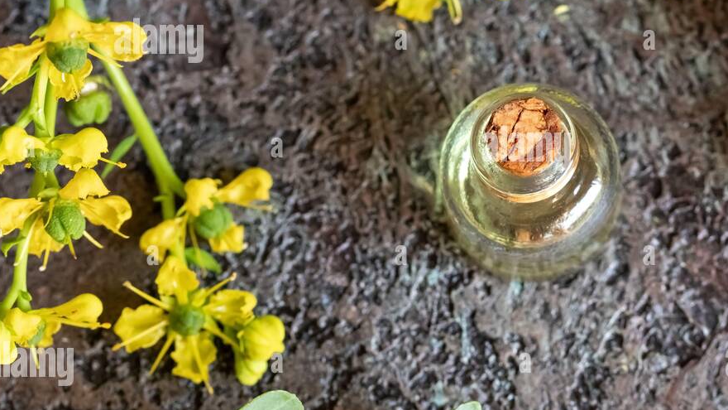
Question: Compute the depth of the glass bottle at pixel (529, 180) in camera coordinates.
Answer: 21.2 cm

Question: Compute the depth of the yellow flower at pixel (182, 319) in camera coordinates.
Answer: 22.3 cm

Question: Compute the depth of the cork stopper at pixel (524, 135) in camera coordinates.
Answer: 20.9 cm

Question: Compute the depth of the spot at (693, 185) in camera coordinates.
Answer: 23.9 cm

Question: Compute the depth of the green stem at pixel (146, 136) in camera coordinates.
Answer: 22.3 cm

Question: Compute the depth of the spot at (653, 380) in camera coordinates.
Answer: 23.6 cm

